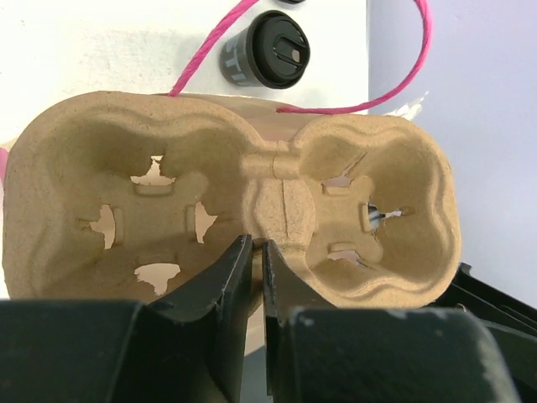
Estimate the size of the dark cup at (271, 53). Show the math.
Actual span ≈ 10.8 cm
Endpoints: (235, 84), (301, 29)
Apparent span = √((301 − 235)² + (84 − 29)²) = 86 px
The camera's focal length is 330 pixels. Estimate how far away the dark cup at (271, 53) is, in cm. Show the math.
Distance = focal length × actual span ÷ apparent span = 330 × 10.8 ÷ 86 = 41.4 cm
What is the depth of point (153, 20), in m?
0.39
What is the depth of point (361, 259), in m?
0.21
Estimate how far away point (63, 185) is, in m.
0.14
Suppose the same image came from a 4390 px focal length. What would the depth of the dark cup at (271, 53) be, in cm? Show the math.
Distance = focal length × actual span ÷ apparent span = 4390 × 10.8 ÷ 86 = 551.3 cm
